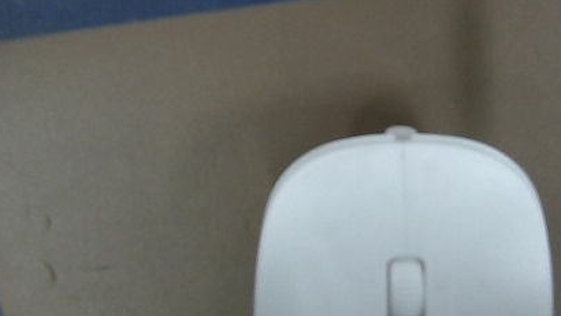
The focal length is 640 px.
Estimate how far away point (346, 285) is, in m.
0.13
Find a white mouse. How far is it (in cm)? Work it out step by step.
Pixel: (404, 290)
Edges: (255, 298), (552, 298)
Size in the image = 552 - 255 = 297 px
True size ≈ 6.1 cm
Distance from the camera = focal length · true size / size in the image = 640 · 6.1 / 297 = 13.1 cm
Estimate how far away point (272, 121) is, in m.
0.14
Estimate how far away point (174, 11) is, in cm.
13.2
